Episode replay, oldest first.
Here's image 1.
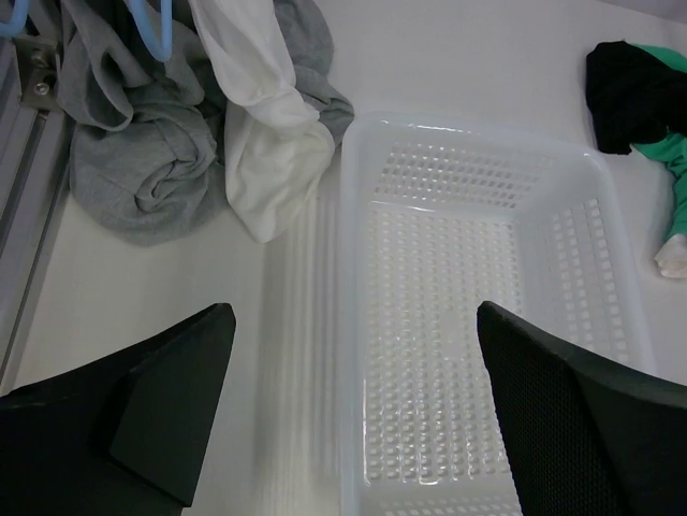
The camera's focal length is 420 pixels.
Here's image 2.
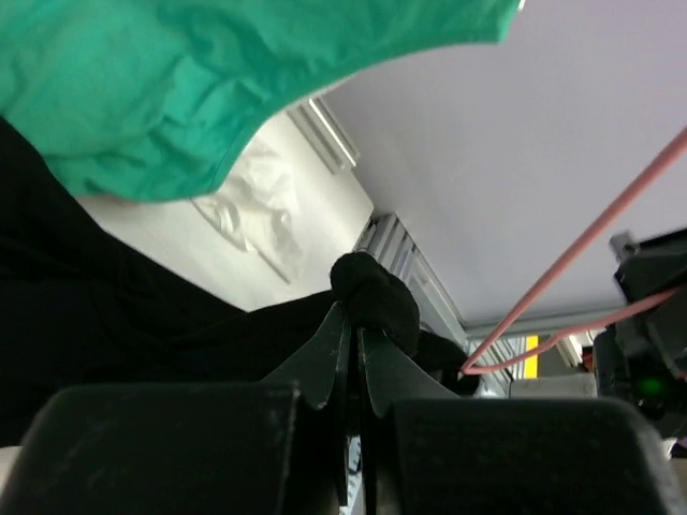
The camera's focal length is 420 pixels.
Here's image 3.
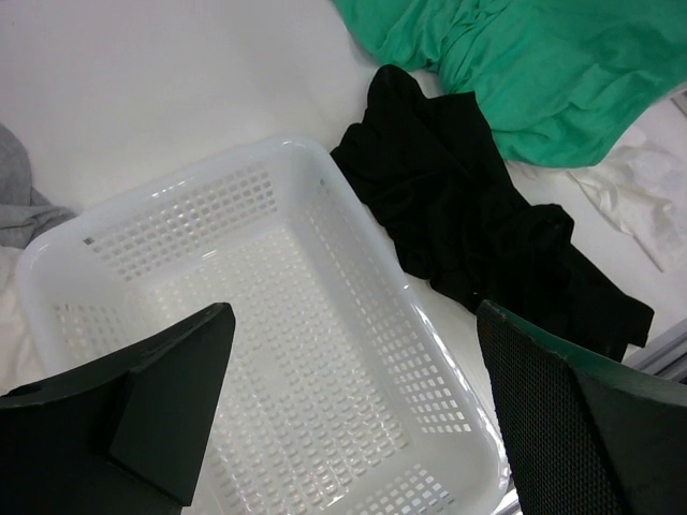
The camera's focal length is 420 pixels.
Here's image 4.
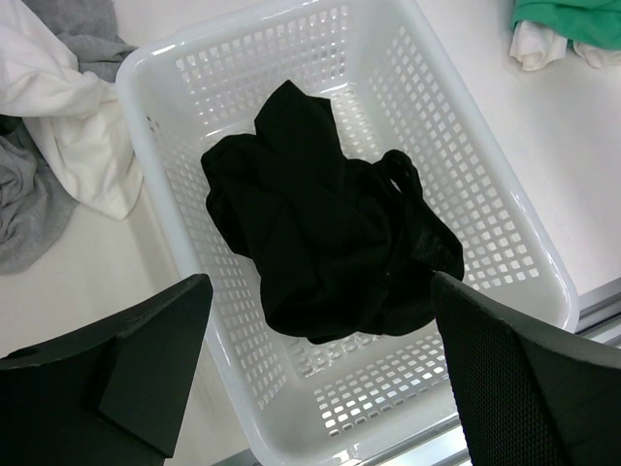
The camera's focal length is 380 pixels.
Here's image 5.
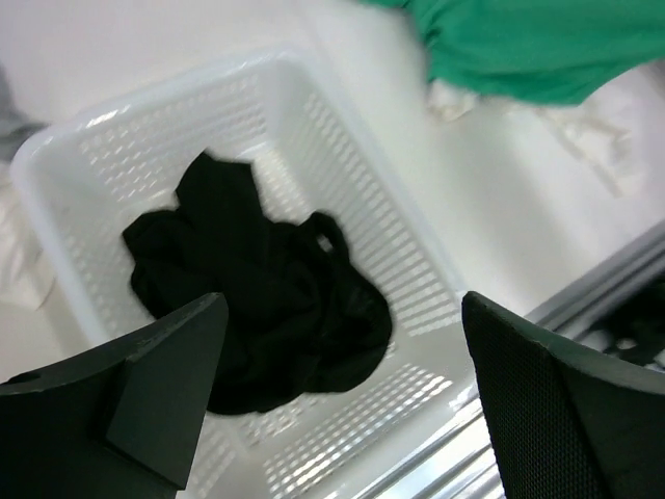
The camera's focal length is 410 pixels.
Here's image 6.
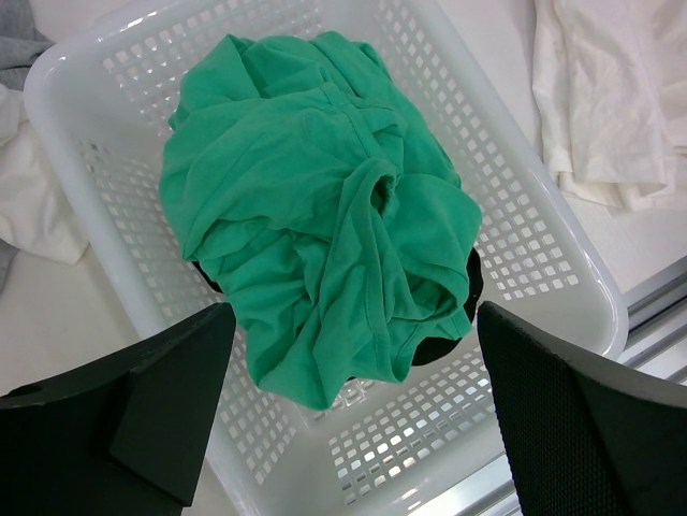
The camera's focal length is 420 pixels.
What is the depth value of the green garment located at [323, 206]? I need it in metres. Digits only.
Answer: 0.229
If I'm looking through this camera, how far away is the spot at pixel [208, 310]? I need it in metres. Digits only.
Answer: 0.135
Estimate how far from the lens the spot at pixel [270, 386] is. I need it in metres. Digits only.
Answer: 0.262
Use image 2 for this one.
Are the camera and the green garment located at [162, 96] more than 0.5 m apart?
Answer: No
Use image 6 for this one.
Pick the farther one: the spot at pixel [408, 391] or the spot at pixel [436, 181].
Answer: spot at pixel [408, 391]
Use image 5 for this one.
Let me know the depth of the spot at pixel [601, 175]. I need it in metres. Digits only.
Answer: 0.529
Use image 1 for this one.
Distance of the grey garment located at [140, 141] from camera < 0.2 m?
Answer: No
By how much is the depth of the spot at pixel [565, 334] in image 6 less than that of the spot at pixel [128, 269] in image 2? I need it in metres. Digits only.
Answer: 0.045
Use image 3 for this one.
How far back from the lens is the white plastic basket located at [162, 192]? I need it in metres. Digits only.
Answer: 0.342
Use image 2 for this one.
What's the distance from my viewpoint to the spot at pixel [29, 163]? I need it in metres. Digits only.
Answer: 0.259
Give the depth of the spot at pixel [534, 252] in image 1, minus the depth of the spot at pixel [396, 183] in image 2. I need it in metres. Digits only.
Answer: -0.211
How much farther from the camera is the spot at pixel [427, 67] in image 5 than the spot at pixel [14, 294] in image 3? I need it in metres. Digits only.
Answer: 0.159
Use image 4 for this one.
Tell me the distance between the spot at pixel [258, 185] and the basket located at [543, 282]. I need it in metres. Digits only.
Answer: 0.240
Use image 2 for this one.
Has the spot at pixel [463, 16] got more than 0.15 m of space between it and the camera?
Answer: Yes
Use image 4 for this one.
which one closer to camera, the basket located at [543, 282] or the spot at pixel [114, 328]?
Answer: spot at pixel [114, 328]
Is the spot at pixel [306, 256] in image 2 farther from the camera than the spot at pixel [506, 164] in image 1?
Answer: Yes
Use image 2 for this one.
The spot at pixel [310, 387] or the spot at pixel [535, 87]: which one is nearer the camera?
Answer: spot at pixel [310, 387]
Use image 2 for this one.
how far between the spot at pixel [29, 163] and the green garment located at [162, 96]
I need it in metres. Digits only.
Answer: 0.098
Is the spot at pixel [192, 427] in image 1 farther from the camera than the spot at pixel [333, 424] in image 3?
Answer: No
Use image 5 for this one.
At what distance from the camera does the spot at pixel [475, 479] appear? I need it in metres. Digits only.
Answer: 0.400
